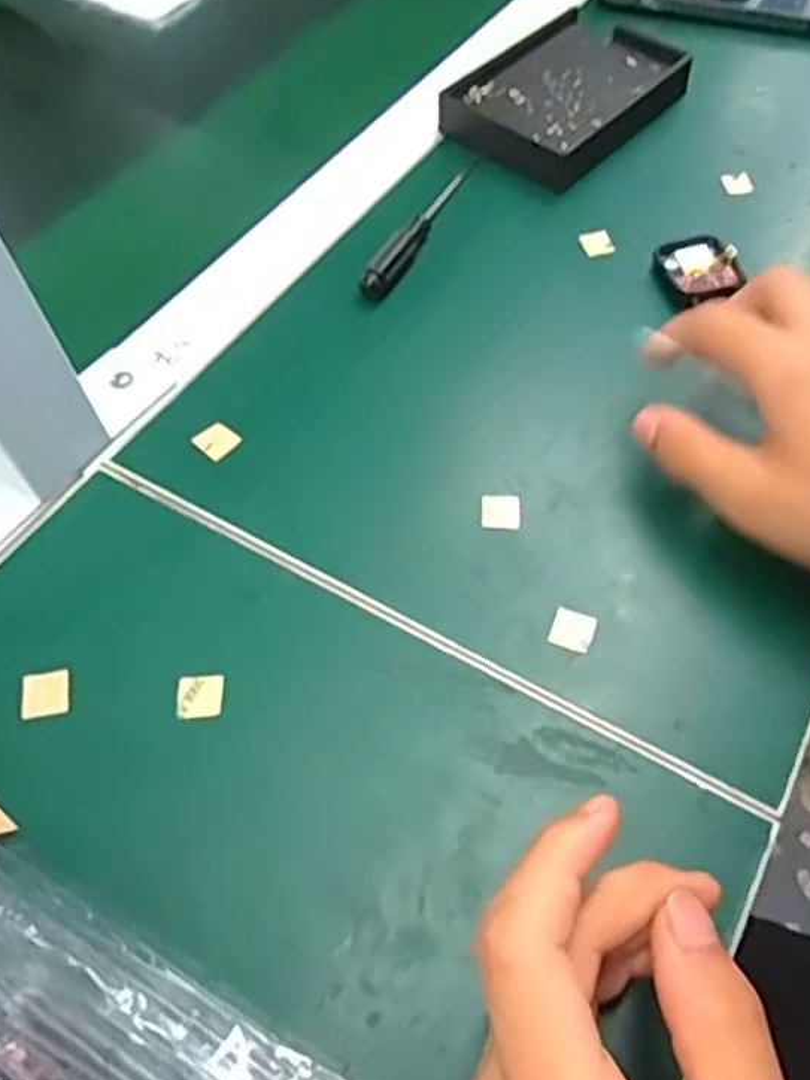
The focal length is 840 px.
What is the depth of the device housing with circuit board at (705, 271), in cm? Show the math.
Edges: (657, 280), (739, 257)
True span parallel to the image plane ≈ 4.3 cm
Span in pixels = √((739 - 657)² + (280 - 257)²) = 85 px
Depth = focal length × true span / span in pixels = 840 × 4.3 / 85 = 42.5 cm
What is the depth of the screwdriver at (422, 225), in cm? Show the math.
Edges: (474, 164), (360, 297)
True span parallel to the image plane ≈ 9.2 cm
Span in pixels = √((474 - 360)² + (297 - 164)²) = 175 px
Depth = focal length × true span / span in pixels = 840 × 9.2 / 175 = 44.2 cm
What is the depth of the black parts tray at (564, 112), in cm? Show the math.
Edges: (440, 131), (691, 59)
True span parallel to the image plane ≈ 15.7 cm
Span in pixels = √((691 - 440)² + (131 - 59)²) = 261 px
Depth = focal length × true span / span in pixels = 840 × 15.7 / 261 = 50.5 cm
